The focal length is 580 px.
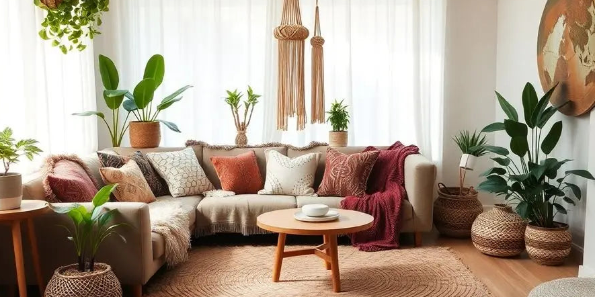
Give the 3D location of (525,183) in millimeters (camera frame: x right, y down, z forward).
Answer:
(1515, 230, 3867)

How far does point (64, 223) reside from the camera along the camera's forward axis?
3016mm

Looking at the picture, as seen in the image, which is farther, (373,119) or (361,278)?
(373,119)

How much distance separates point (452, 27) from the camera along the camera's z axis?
533cm

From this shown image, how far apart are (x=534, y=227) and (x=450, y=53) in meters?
2.03

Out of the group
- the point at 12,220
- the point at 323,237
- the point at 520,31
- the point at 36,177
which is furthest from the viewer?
the point at 520,31

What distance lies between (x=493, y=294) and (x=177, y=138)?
3.15 m

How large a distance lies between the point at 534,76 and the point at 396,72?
1.20m

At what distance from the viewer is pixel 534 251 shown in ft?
12.6

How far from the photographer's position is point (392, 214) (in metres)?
4.26

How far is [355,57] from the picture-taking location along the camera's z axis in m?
5.27

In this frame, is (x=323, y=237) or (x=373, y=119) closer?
(x=323, y=237)

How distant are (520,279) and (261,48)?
2.96m

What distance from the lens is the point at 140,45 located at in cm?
523

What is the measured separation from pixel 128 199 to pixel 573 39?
3.18 meters

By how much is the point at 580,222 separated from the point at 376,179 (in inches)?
59.1

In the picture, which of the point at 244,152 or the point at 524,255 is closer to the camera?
the point at 524,255

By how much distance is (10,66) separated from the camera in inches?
136

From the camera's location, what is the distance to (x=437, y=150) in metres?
5.32

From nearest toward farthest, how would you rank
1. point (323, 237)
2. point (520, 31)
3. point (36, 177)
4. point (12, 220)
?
point (12, 220) → point (36, 177) → point (323, 237) → point (520, 31)

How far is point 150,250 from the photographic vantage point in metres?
3.13

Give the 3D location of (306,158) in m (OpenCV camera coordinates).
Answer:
(0.08, 0.08, 4.74)

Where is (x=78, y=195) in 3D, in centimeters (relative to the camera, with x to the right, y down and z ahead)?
(-129, 28, 337)
